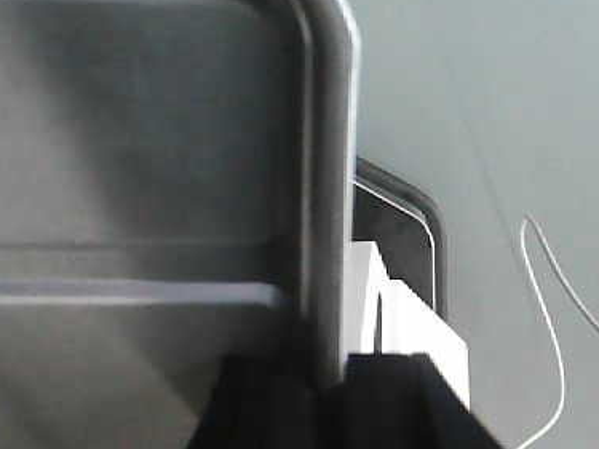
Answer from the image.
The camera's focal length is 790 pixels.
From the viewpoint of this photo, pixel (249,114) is 4.4 inches away.
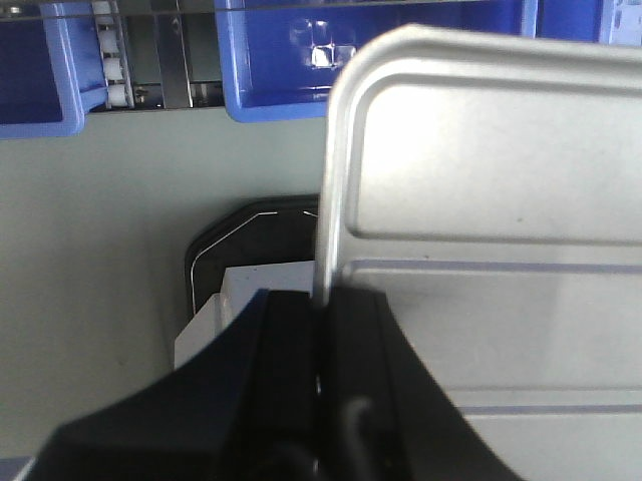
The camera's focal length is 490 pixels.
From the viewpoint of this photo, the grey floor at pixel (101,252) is 38.2 inches away.
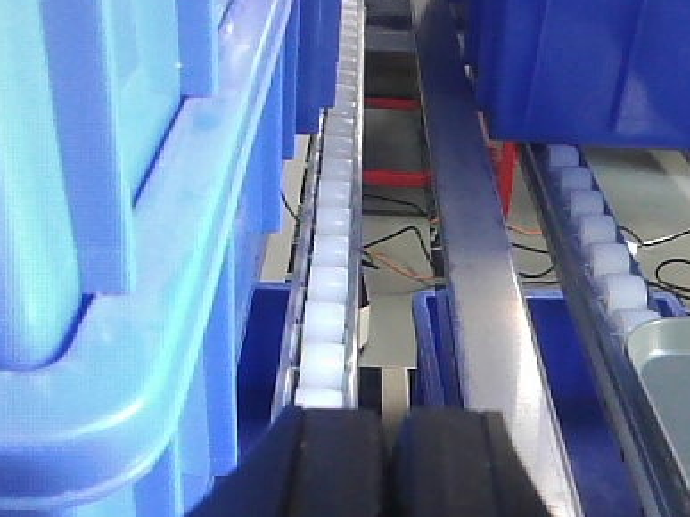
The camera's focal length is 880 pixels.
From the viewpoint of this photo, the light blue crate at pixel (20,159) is 6.5 inches away.
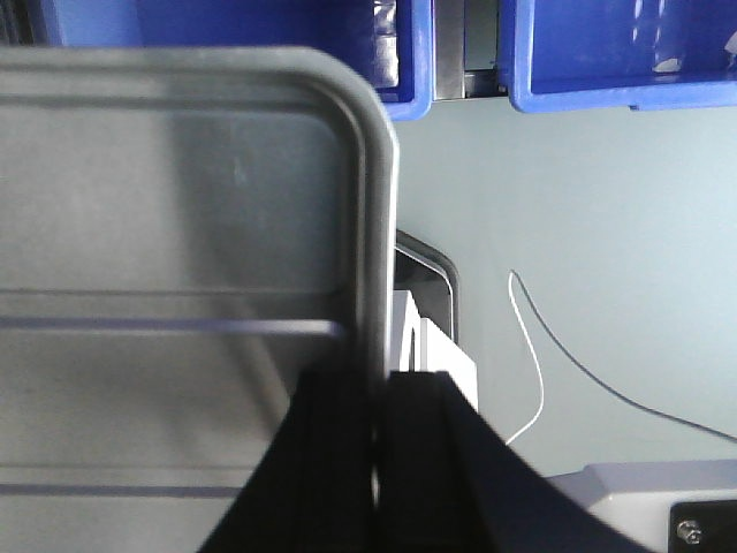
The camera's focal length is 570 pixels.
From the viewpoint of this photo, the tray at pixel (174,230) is 4.3 inches away.
